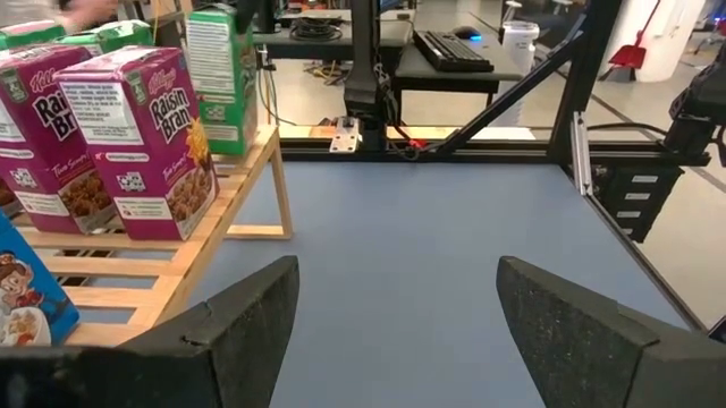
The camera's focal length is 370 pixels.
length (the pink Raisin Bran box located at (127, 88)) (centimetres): 12.5
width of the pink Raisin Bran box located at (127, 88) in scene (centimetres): 7.6
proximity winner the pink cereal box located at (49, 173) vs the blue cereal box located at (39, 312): blue cereal box
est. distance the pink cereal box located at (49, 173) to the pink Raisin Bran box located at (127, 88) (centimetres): 9.4
